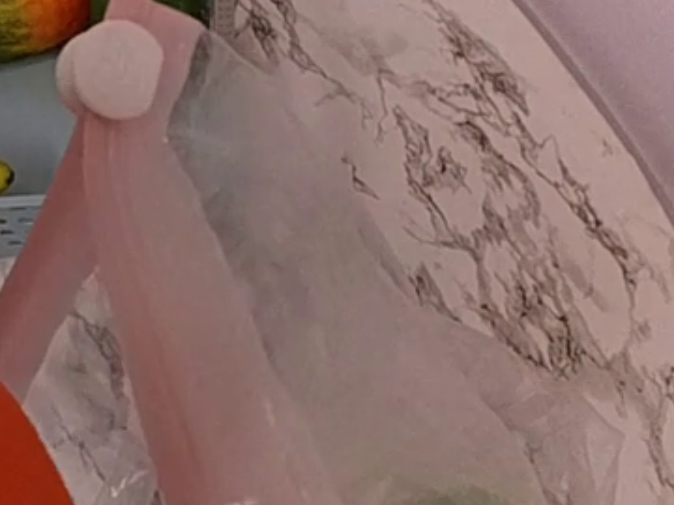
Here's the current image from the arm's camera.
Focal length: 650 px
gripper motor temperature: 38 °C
Estimate depth: point (659, 116). (Unit: centimeters) Tell me briefly. Around 45.3 centimetres.
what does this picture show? a close-up of a see-through plastic bag with a pinkish strip and a pale round knob, on a marble-patterned surface.
How far are point (337, 204) and the spot near (113, 68) from each other, in centimeters? Tell me briefly. About 30.3 centimetres.
Is it more than 80 centimetres from the camera to point (538, 279)? Write 1 for yes and 0 for no. 0
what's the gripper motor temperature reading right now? 38 °c
Let me know the depth of the spot near (113, 68). (Unit: centimeters) Tell me briefly. The spot near (113, 68) sits about 8.9 centimetres away.
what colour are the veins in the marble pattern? they're dark grey to black.
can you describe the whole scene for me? a clear plastic bag with a pinkish strip along it lies on a white marble-patterned surface, with a pale round knob on the strip near the top left. part of something green and orange that looks like fruit shows in the top left corner, and a bright orange-red shape pokes in at the bottom left.
